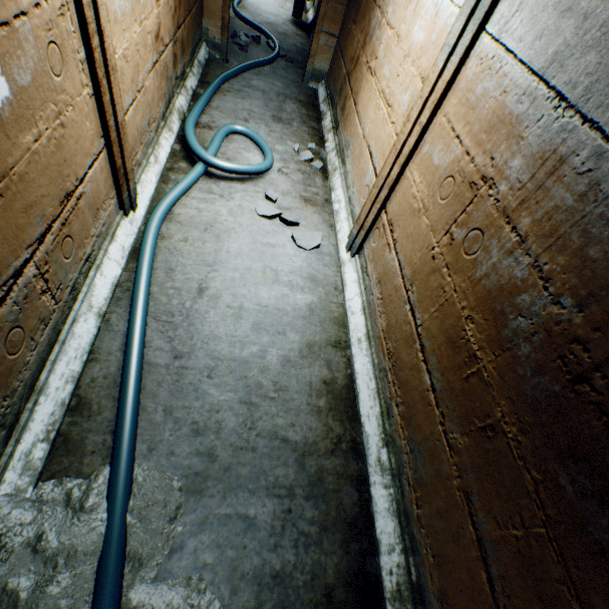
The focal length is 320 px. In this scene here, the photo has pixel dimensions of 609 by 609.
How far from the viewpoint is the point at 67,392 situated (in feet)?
5.07

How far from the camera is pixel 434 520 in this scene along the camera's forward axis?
51.3 inches

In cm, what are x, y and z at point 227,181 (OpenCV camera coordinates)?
(-69, -111, 293)

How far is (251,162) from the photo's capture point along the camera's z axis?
3211 mm

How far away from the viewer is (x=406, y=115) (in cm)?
206

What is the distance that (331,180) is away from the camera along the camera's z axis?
3317mm

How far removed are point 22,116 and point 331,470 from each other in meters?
1.98

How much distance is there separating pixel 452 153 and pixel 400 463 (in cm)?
154

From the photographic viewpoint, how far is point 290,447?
1711 millimetres

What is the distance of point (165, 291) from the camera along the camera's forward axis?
81.8 inches

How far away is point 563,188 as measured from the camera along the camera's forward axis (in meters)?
0.98

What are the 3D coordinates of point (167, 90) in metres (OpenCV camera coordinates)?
(-1.22, -1.89, 2.91)

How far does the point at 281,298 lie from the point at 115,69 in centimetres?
153

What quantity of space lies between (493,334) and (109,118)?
2109 mm

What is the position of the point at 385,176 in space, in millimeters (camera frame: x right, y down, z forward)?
(530, -833, 2101)

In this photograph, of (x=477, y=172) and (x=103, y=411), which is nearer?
(x=477, y=172)

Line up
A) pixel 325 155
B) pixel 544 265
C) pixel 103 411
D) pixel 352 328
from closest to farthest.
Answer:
pixel 544 265 < pixel 103 411 < pixel 352 328 < pixel 325 155

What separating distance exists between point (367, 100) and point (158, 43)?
170cm

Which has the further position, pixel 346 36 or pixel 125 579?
pixel 346 36

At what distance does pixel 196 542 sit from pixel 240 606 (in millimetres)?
304

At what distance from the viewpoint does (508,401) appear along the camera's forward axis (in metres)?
1.05

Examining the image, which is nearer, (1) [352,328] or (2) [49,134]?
(2) [49,134]

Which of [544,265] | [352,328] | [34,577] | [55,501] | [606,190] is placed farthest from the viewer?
[352,328]
